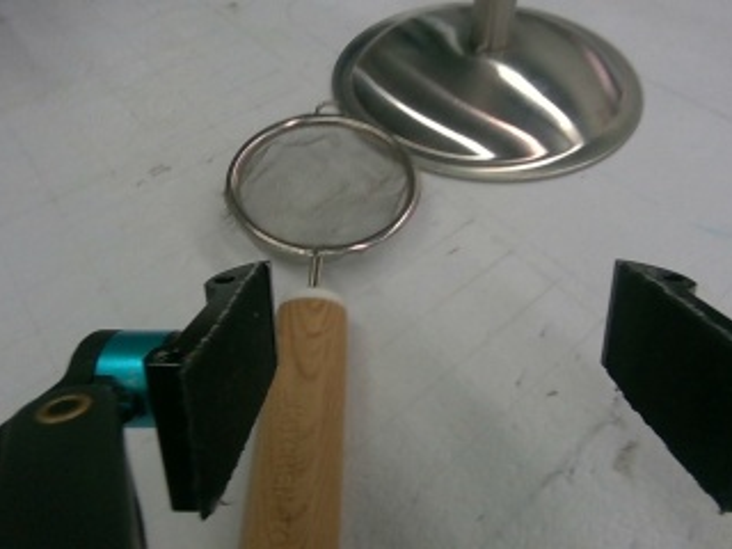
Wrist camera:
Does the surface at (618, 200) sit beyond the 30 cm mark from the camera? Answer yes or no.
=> no
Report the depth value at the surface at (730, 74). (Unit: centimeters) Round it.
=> about 23 cm
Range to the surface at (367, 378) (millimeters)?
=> about 149 mm
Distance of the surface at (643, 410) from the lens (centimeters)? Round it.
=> about 9 cm
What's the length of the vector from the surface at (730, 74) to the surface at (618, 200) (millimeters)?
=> about 116 mm
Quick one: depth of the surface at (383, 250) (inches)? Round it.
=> about 7 in
